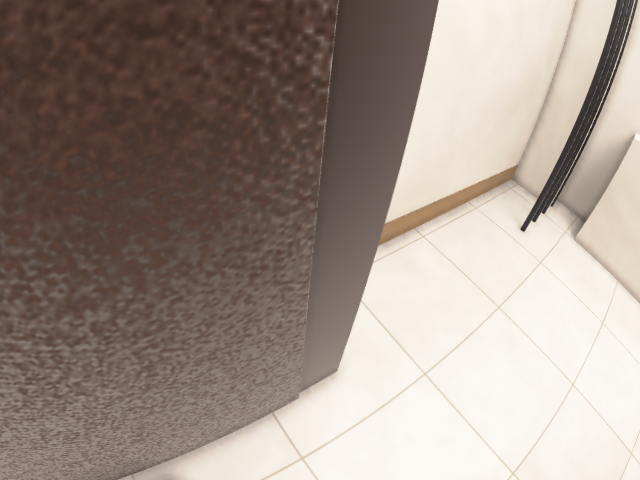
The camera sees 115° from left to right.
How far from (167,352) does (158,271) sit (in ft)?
0.373

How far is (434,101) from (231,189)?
67.7cm

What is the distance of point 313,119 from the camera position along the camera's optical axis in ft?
0.678

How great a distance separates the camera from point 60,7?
79 millimetres

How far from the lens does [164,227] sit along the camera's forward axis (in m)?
0.192

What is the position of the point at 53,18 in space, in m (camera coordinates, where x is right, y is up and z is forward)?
(-0.116, 0.097, 0.080)

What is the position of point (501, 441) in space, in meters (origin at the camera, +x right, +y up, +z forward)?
(0.430, -0.477, 0.566)

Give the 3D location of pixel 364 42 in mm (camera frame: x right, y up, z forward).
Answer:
(32, 140, 195)

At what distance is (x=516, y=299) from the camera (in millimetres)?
878

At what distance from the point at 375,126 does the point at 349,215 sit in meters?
0.097

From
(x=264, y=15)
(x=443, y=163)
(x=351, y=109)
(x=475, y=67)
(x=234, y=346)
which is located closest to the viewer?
(x=264, y=15)

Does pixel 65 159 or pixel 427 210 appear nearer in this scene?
pixel 65 159

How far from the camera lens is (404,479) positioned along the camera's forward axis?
51.7 cm

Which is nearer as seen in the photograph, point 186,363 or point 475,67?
point 186,363

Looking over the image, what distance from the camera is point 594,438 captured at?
0.529 metres

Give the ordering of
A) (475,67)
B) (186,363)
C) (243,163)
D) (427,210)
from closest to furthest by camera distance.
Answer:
(243,163), (186,363), (475,67), (427,210)

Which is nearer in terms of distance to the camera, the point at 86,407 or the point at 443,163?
the point at 86,407

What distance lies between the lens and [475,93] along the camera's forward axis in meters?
0.778

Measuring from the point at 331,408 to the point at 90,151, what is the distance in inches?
26.08

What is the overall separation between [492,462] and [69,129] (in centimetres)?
86.9

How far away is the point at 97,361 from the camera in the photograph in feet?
0.737

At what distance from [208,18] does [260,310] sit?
10.56 inches

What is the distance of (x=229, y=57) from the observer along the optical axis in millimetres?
146
